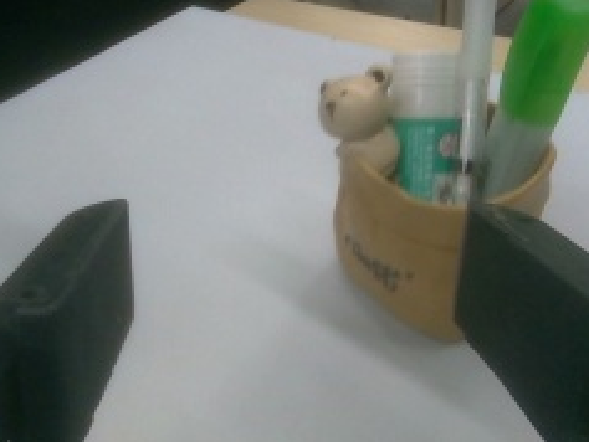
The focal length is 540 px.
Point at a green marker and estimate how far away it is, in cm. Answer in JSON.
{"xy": [557, 26], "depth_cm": 16.3}
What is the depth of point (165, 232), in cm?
31.0
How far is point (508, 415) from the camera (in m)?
0.199
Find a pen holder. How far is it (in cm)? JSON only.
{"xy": [398, 232], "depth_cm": 19.7}
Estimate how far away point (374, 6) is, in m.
2.041
